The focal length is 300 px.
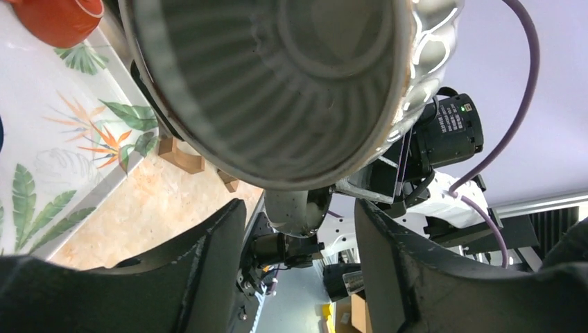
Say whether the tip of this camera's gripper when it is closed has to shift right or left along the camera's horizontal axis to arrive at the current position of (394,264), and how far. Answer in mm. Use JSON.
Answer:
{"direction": "right", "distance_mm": 27}

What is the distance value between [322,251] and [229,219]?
45.2 centimetres

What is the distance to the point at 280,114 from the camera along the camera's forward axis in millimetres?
126

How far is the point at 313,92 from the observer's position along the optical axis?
0.415 ft

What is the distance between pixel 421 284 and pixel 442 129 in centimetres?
21.8

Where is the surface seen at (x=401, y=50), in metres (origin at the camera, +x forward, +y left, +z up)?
(0.065, -0.022, 0.025)

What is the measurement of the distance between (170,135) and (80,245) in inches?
7.83

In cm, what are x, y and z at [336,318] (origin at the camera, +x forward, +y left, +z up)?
(104.8, -13.3, -53.2)

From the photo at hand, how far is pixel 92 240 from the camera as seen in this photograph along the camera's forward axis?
1.012ft

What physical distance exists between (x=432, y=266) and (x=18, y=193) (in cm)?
32.6

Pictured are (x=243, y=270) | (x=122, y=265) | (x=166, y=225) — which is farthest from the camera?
(x=243, y=270)

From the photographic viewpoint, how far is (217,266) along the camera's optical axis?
9.6 cm

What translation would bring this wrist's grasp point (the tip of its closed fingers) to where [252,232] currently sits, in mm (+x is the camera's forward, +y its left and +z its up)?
(467, 95, -117)

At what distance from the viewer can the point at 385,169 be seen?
18.2 centimetres

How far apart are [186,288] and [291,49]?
4.21 inches

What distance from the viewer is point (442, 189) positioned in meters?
0.379

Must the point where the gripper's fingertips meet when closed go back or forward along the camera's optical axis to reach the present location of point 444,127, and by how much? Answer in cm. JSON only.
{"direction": "forward", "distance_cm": 10.4}

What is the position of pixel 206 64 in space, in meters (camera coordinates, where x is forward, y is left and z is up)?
(0.123, 0.038, 0.042)

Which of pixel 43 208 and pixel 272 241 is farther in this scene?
pixel 272 241

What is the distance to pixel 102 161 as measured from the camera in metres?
0.336

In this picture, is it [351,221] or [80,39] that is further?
[351,221]

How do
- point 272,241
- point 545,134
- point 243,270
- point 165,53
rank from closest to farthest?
point 165,53
point 243,270
point 272,241
point 545,134

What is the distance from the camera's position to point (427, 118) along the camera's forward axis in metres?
0.258

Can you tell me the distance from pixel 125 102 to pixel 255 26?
1.085 feet

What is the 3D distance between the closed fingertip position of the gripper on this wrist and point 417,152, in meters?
0.166

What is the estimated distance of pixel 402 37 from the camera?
63mm

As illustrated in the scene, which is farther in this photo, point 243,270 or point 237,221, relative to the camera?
point 243,270
